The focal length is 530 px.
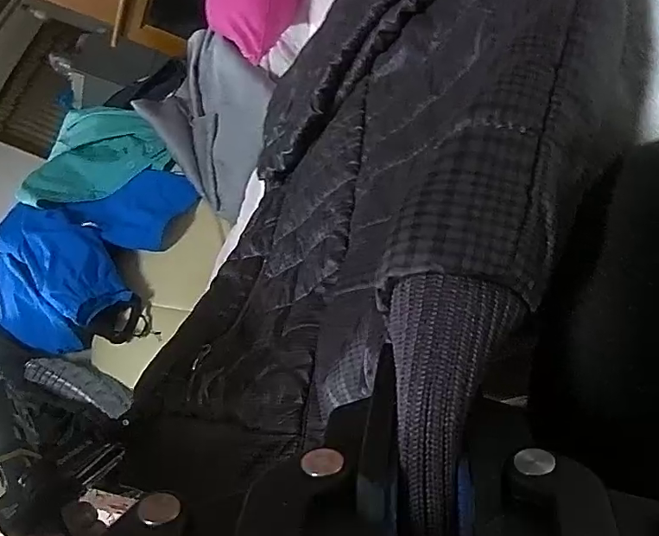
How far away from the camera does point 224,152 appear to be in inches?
38.61

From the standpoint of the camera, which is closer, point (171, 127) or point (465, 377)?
point (465, 377)

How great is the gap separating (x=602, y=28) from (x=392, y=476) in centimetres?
14.0

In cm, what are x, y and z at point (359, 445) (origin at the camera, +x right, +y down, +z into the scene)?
(0.5, 3.1, 8.9)

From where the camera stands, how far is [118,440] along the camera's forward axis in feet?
1.35

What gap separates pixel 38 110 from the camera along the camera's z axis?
397.6cm

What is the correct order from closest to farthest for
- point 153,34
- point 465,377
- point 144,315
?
point 465,377 → point 144,315 → point 153,34

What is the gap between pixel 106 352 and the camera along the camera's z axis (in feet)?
3.17

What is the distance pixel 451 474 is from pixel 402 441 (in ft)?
0.04

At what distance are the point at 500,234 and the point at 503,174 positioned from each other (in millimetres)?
16

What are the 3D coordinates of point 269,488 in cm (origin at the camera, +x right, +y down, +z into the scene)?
(-1.0, 3.4, 7.9)

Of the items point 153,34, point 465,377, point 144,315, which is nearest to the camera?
point 465,377

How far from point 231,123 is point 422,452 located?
95.0 centimetres

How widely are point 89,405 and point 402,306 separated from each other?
3.348 ft

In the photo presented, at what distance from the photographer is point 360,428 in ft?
0.31

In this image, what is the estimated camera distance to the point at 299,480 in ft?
0.26

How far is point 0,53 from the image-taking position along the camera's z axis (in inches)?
147.45

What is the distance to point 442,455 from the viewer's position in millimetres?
90

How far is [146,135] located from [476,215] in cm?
109.0

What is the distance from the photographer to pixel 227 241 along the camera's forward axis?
0.98 m

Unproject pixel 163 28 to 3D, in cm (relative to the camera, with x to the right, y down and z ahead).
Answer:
(-47.5, -63.3, 130.9)

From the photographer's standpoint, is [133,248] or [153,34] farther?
[153,34]

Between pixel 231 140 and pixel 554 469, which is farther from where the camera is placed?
pixel 231 140
